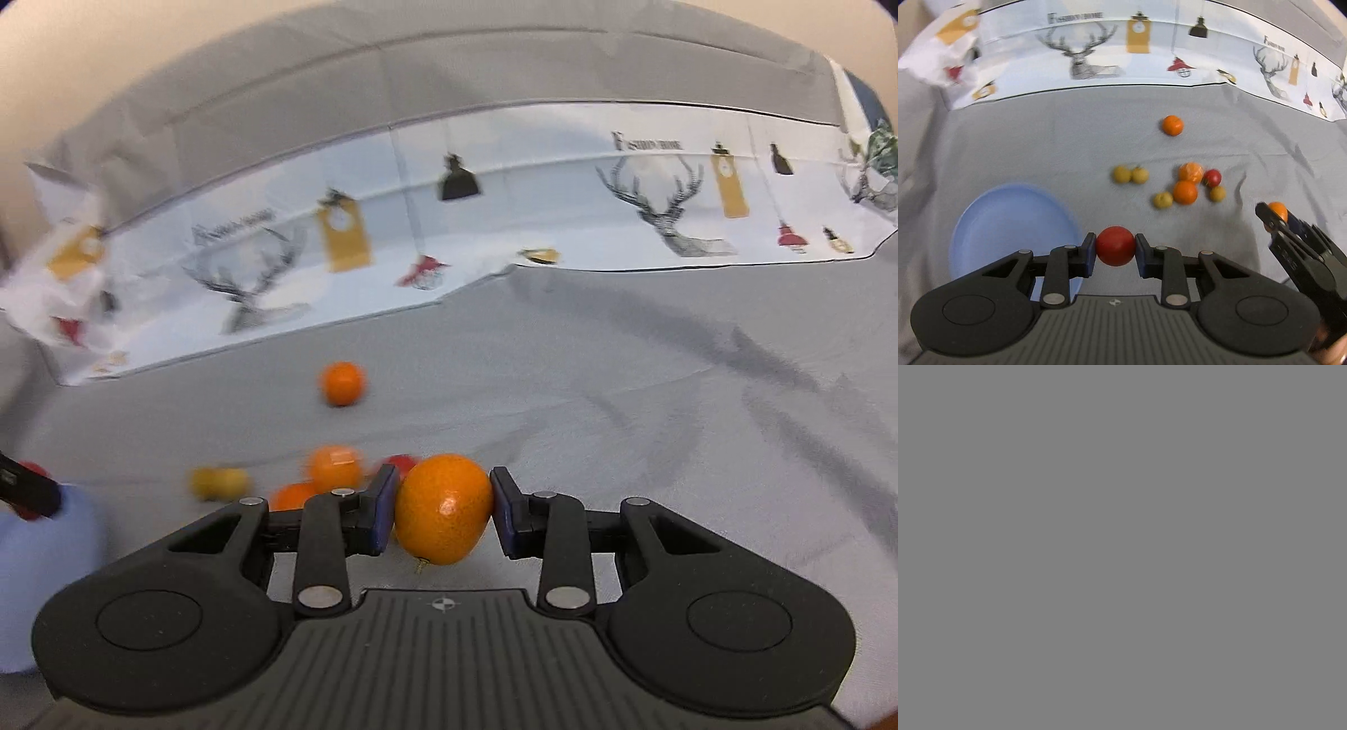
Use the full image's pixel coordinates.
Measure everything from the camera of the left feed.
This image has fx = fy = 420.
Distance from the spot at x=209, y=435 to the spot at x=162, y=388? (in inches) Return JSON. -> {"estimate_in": 5.6}
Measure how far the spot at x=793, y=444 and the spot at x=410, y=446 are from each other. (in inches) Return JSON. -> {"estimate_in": 11.0}
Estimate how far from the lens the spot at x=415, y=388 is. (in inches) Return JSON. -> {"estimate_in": 13.5}
